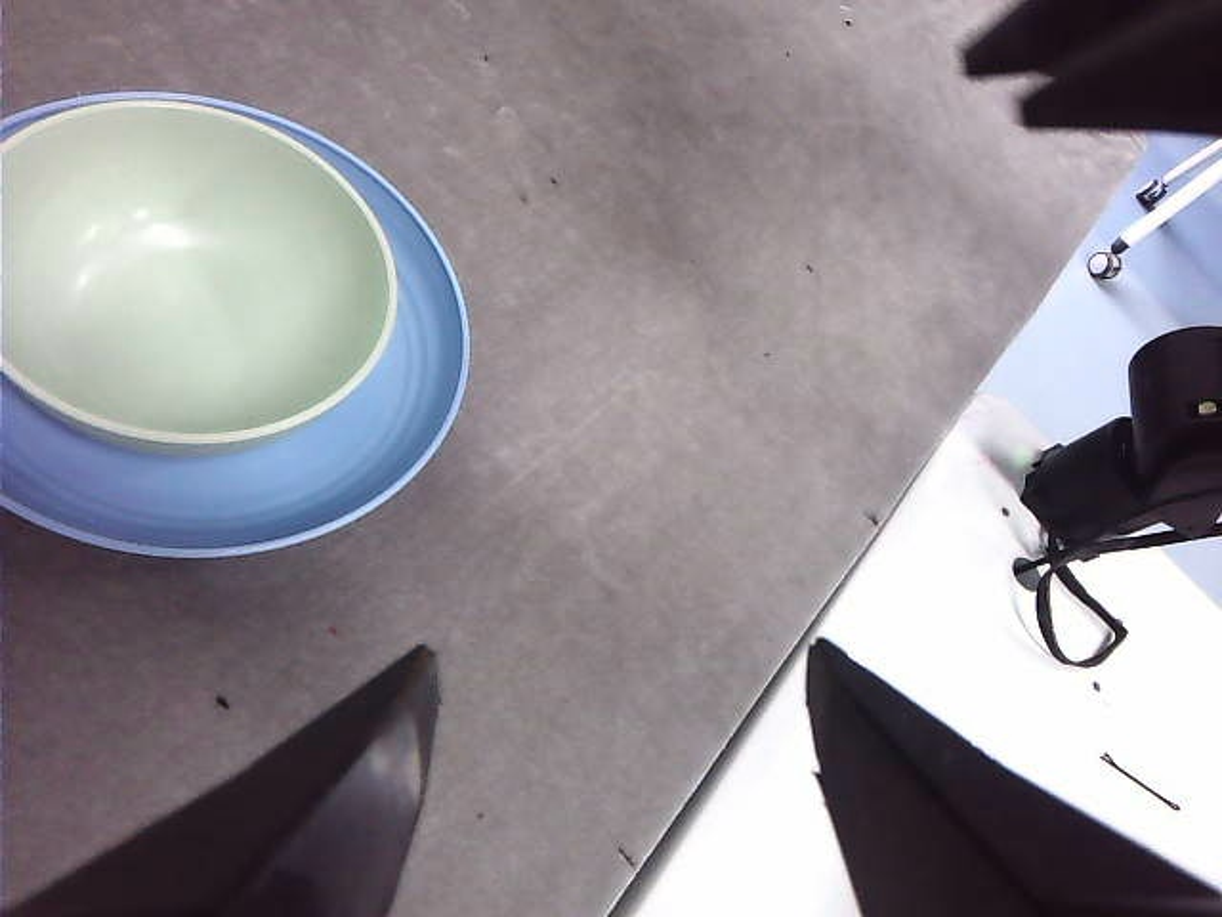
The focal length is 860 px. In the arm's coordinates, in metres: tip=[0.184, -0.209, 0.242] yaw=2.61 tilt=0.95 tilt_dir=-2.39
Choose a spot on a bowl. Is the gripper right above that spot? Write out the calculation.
Bowl: at (182, 268)
Spot straight below the gripper: (389, 854)
Offset right in the picture ≈ -0.109 m
Offset up in the picture ≈ 0.187 m
Picture right, in the arm's axes = (cos(yaw), sin(yaw)) = (cos(2.61), sin(2.61)) = (-0.862, 0.507)
Picture up, in the arm's axes = (-sin(yaw), cos(yaw)) = (-0.507, -0.862)
Move = offset right × picture right + offset up × picture up = -0.109 × (-0.862, 0.507) + 0.187 × (-0.507, -0.862) = (-0.001, -0.216) m
Target = tip + move = (0.184, -0.209) + (-0.001, -0.216) = (0.183, -0.425) m
Length of the move = √((-0.001)² + (-0.216)²) = 0.216 m
Lined up (within 0.02 m)? 0.216 ≥ 0.02, so no
